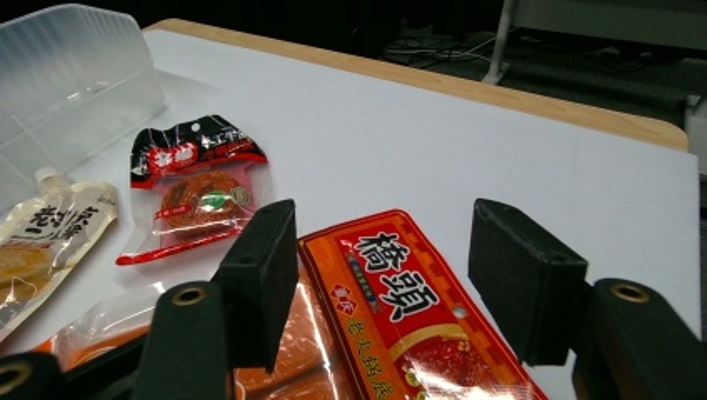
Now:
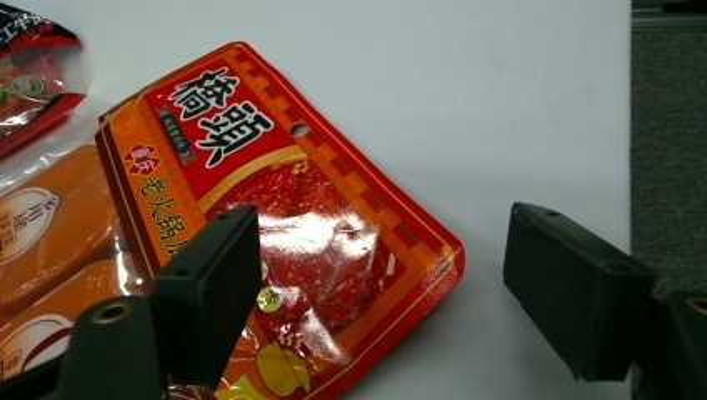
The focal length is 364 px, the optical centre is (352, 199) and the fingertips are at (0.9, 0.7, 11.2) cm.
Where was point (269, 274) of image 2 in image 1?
out of view
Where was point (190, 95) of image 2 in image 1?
[372, 251]
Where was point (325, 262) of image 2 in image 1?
out of view
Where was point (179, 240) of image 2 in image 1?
[379, 380]
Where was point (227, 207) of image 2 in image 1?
[411, 362]
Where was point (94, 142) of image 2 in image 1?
[303, 265]
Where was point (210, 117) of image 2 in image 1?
[389, 276]
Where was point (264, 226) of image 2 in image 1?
[441, 387]
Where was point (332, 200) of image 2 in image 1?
[490, 382]
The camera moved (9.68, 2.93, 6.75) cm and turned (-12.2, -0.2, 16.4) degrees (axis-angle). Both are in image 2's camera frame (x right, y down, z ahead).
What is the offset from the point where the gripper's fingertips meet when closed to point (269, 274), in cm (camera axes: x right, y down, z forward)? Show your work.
Match in image 1: out of view, so can't triangulate
Depth by eye ≈ 12.1 cm
Right of the camera = (x - centre x) × depth / focal length = (269 - 352) × 12.1 / 364 = -2.8 cm
Down from the camera = (y - centre y) × depth / focal length = (274 - 199) × 12.1 / 364 = 2.5 cm
From the fingertips = (right, down, depth) - fingertips = (-2.8, 2.5, 12.1) - (0.9, 0.7, 11.2) = (-3.7, 1.8, 0.9) cm
If I closed now, would that point be between the fingertips? no
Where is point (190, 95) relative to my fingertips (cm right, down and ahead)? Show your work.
Match in image 1: (372, 251)
Lens distortion: small
Without the rotation = (372, 251) rotated by (12.2, 0.2, -16.4) degrees = (376, 166)
Shift in x = 376 - 190 = 186 px
Pixels from centre = 376 - 352 = 24 px
Depth = (focal length × move right - pixels from centre × move ahead) / shift = (364 × 9.68 - 24 × 6.75) / 186 = (3523.52 - 162) / 186 = 3361.52 / 186 = 18.1 cm
Right of the camera = (x - centre x) × depth / focal length = (190 - 352) × 18.1 / 364 = -8.1 cm
Down from the camera = (y - centre y) × depth / focal length = (95 - 199) × 18.1 / 364 = -5.2 cm
From the fingertips = (right, down, depth) - fingertips = (-8.1, -5.2, 18.1) - (0.9, 0.7, 11.2) = (-9.0, -5.9, 6.9) cm
If I closed now, would that point be between the fingertips? no
